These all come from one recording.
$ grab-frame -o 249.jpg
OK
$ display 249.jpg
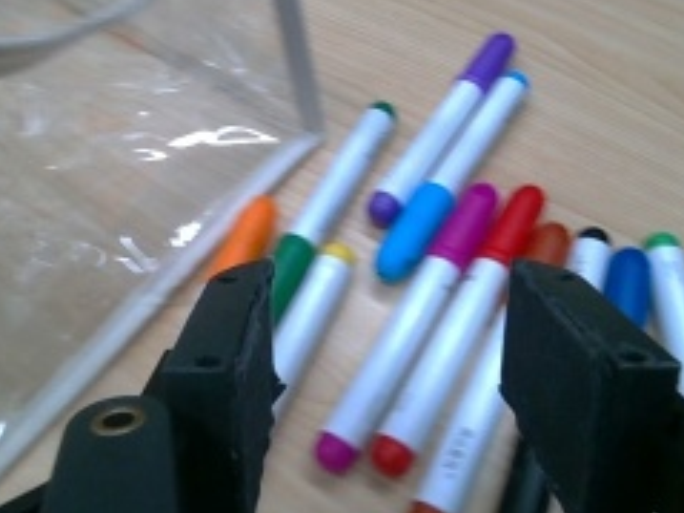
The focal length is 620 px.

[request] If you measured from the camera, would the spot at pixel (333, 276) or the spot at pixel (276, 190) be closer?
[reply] the spot at pixel (333, 276)
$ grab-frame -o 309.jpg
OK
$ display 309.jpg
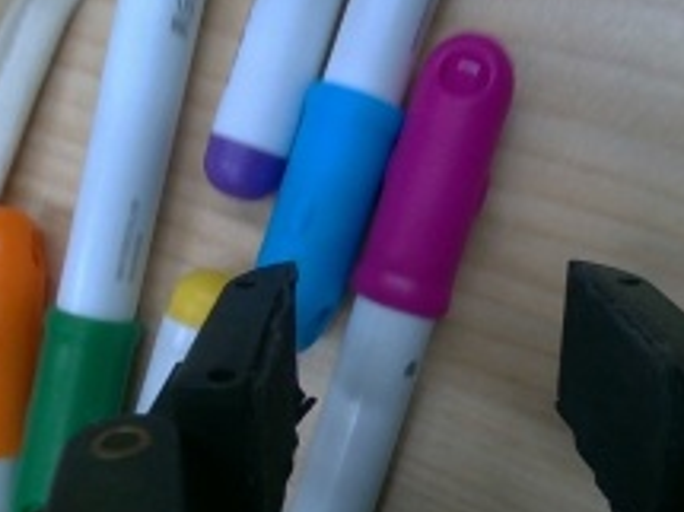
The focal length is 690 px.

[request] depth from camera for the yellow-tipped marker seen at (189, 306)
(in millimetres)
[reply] 125 millimeters
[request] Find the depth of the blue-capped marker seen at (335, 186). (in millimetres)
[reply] 117 millimeters
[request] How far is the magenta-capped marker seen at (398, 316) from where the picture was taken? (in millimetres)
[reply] 116 millimeters
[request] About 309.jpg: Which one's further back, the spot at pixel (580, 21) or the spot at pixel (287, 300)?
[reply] the spot at pixel (580, 21)
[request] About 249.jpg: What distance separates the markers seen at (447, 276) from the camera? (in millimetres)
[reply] 240 millimeters
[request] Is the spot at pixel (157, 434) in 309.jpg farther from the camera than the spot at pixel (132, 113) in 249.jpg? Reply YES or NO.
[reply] NO
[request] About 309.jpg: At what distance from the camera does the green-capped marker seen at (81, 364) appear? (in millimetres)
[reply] 128 millimeters
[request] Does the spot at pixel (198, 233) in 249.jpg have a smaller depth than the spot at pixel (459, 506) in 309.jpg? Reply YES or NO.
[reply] NO
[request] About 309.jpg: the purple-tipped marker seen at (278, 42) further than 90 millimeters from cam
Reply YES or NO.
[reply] YES
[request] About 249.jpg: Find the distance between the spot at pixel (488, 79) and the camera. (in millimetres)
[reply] 303 millimeters
